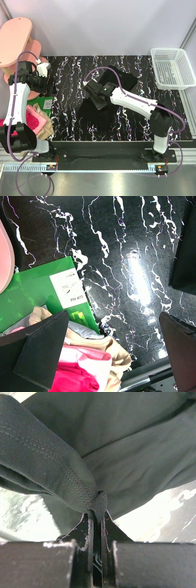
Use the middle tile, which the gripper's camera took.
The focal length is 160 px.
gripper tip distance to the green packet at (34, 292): 22.8 cm.
